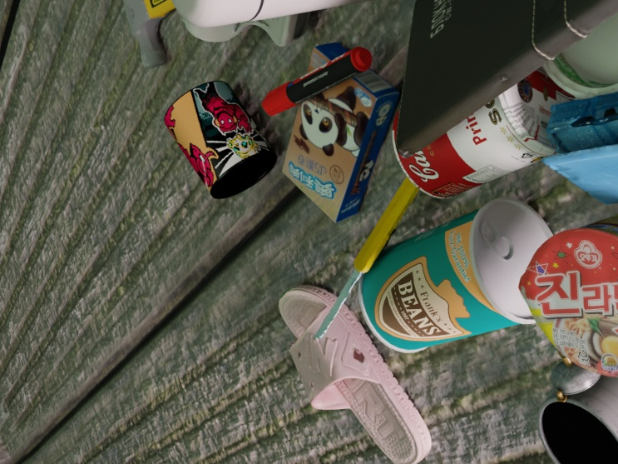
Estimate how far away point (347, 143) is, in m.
0.713
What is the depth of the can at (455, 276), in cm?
63.8
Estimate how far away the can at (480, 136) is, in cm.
57.3
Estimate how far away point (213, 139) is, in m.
0.801
